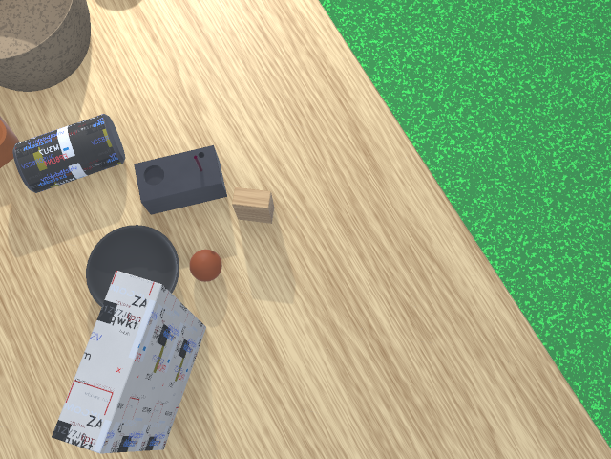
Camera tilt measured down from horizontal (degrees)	74°
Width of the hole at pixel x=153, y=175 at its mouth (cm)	2.6 cm
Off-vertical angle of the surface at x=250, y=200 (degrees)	89°
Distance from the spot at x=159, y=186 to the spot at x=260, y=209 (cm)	12.7 cm
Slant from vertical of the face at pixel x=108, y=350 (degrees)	90°
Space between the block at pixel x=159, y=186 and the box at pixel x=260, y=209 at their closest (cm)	1.9 cm
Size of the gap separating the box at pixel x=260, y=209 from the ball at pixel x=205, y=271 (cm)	5.4 cm
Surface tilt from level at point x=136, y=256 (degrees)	1°
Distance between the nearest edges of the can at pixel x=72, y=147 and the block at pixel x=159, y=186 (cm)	2.4 cm
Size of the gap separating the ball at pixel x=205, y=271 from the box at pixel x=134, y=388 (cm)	4.9 cm
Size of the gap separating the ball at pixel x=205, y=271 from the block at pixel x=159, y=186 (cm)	6.7 cm
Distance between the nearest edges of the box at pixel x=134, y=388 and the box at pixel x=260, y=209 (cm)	14.1 cm
